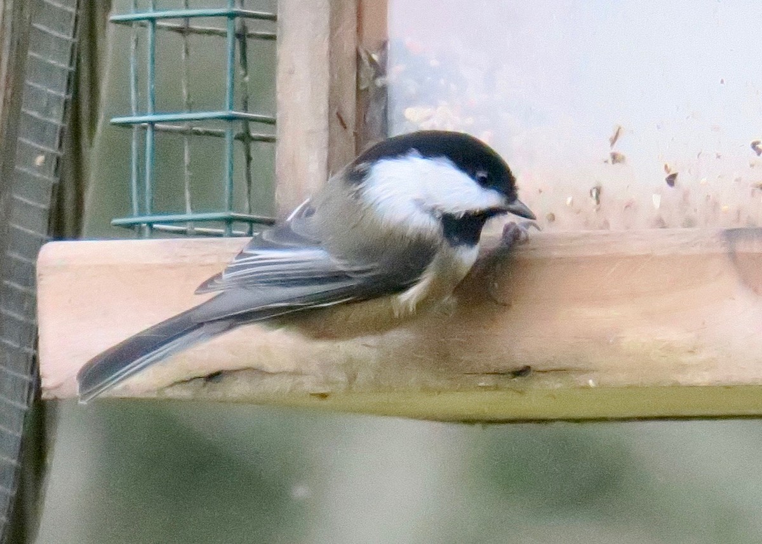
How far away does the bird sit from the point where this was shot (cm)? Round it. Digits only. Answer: 43
